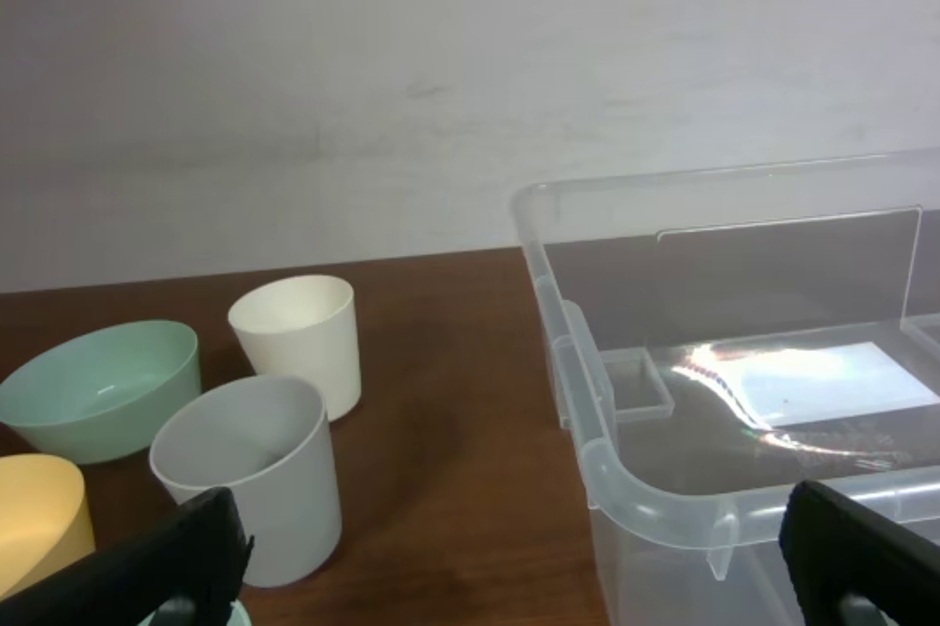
What distance separates the yellow bowl at (23, 504) from the camera? A rough figure will do. Say it as you would aloud.
=> twelve inches
How far across, left or right, is the green bowl at (93, 394) from the jaws? A rough figure will do. Say it as you would aloud.
=> left: twelve inches
How much approach distance remains between the fingertips and the green bowl at (93, 394)? A rough figure will do. Say it as you would aloud.
=> eleven inches
Is the yellow bowl at (23, 504) left or right of the robot hand?
=> left
